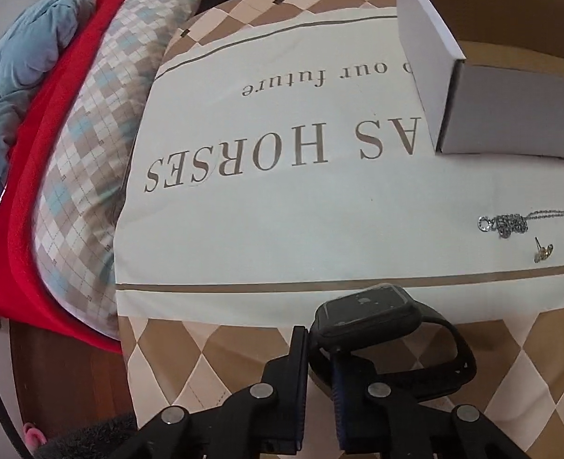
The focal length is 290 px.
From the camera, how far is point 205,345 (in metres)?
0.157

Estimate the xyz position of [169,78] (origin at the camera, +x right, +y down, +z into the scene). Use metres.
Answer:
(-0.121, -0.158, 0.256)

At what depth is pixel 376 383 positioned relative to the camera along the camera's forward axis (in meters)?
0.073

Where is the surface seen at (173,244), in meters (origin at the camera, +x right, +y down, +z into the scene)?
(-0.073, 0.009, 0.186)

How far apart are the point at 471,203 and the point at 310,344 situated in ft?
0.371

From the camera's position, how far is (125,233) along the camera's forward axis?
0.208m

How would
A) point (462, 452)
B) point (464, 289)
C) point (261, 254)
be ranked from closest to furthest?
point (462, 452), point (464, 289), point (261, 254)

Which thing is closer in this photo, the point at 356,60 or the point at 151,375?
the point at 151,375

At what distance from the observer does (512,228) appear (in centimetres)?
12.0

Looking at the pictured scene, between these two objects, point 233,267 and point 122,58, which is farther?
point 122,58

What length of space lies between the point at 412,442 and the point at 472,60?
0.130 meters

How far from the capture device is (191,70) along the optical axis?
0.245 meters

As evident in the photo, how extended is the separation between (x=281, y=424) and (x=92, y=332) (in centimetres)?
33.2

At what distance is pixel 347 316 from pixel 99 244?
26.3 cm

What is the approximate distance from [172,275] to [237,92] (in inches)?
5.75

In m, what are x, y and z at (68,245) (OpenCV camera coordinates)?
(-0.219, 0.009, 0.235)

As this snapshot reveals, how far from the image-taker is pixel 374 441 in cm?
5.6

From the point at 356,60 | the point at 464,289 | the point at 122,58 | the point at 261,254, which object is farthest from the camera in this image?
the point at 122,58

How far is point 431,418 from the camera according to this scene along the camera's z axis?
5.9cm

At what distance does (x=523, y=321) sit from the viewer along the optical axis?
0.343 ft

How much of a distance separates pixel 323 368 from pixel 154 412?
137 millimetres

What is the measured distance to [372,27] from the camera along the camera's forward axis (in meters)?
0.193

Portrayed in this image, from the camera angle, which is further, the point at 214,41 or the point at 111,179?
the point at 111,179
